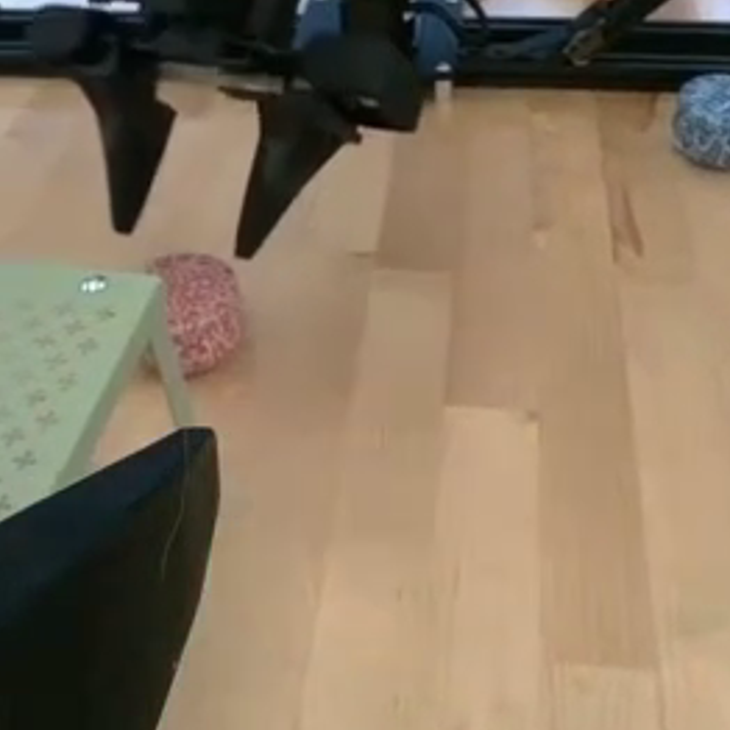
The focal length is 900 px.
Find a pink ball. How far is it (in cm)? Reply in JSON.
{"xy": [202, 280], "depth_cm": 49.5}
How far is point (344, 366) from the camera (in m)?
0.486
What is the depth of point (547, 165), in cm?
61.1
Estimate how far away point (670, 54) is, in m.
0.679
